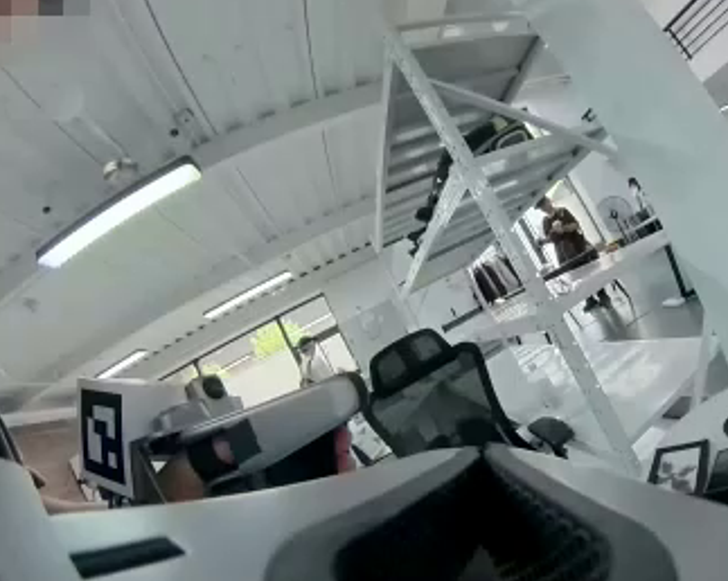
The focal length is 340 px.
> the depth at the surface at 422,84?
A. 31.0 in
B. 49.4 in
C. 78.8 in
A
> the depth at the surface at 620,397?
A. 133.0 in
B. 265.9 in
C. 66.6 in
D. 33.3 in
D
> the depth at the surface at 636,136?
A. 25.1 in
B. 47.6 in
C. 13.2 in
A
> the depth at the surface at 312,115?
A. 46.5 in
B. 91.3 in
B
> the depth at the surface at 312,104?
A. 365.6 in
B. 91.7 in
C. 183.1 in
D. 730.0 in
B
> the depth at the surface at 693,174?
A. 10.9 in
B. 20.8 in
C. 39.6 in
B
